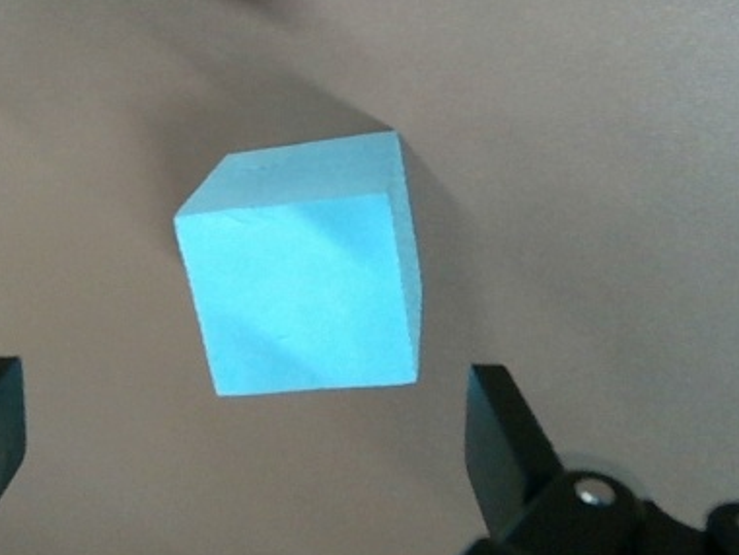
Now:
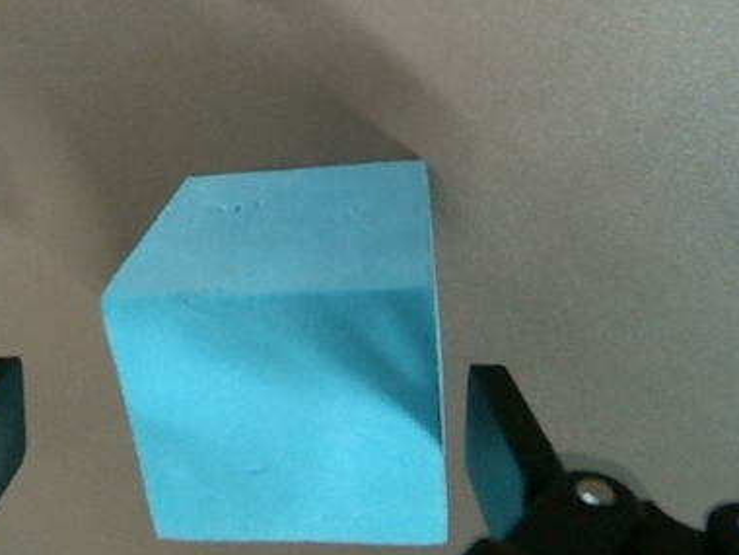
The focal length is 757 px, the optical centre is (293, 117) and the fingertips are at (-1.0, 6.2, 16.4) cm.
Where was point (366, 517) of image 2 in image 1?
[359, 365]
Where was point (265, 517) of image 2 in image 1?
[290, 371]
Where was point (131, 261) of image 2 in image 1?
[192, 198]
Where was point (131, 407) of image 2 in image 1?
[196, 296]
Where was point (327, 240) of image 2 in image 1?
[324, 176]
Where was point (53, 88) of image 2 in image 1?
[129, 94]
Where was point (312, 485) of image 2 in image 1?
[321, 344]
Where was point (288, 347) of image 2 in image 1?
[300, 244]
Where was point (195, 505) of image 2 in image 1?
[242, 366]
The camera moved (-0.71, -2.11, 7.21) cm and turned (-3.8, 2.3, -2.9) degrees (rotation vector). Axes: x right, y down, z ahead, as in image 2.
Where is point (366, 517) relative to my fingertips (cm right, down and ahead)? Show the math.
Match in image 1: (359, 365)
Lens distortion: small
With the camera's turn undone = (359, 365) rotated by (3.8, -2.3, 2.9) degrees = (316, 312)
Parallax in y = 312 - 517 = -205 px
Pixels from centre = 312 - 117 = 195 px
Depth = (focal length · move down - pixels from centre · move ahead) / parallax = (757 · (-2.11) - 195 · 7.21) / (-205) = (-1597.27 - 1405.95) / (-205) = -3003.22 / (-205) = 14.6 cm
Right of the camera = (x - centre x) · depth / focal length = (366 - 293) · 14.6 / 757 = 1.4 cm
Down from the camera = (y - centre y) · depth / focal length = (517 - 117) · 14.6 / 757 = 7.7 cm
From the fingertips = (right, down, depth) - fingertips = (1.4, 7.7, 14.6) - (-1.0, 6.2, 16.4) = (2.4, 1.5, -1.8) cm
Between the fingers? maybe
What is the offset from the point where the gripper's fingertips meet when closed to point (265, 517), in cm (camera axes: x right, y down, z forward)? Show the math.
Match in image 1: (290, 371)
Lens distortion: small
With the camera's turn undone = (290, 371) rotated by (3.8, -2.3, 2.9) degrees = (249, 315)
Parallax in y = 315 - 517 = -202 px
Pixels from centre = 315 - 117 = 198 px
Depth = (focal length · move down - pixels from centre · move ahead) / parallax = (757 · (-2.11) - 198 · 7.21) / (-202) = (-1597.27 - 1427.58) / (-202) = -3024.85 / (-202) = 15.0 cm
Right of the camera = (x - centre x) · depth / focal length = (265 - 293) · 15.0 / 757 = -0.6 cm
Down from the camera = (y - centre y) · depth / focal length = (517 - 117) · 15.0 / 757 = 7.9 cm
From the fingertips = (right, down, depth) - fingertips = (-0.6, 7.9, 15.0) - (-1.0, 6.2, 16.4) = (0.4, 1.7, -1.4) cm
Between the fingers? maybe
